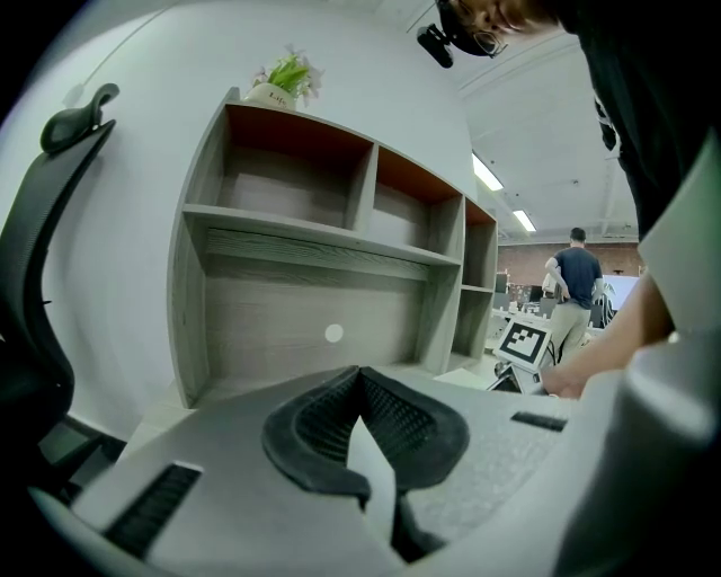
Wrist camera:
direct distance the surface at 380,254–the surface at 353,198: 154 mm
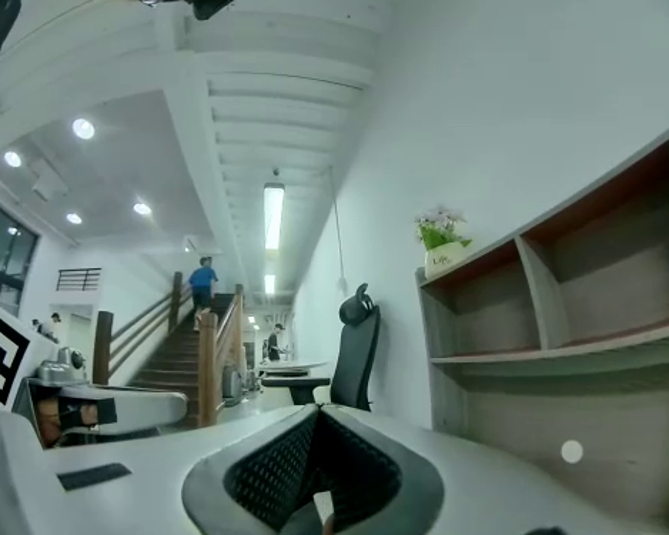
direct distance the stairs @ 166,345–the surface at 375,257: 3531 mm
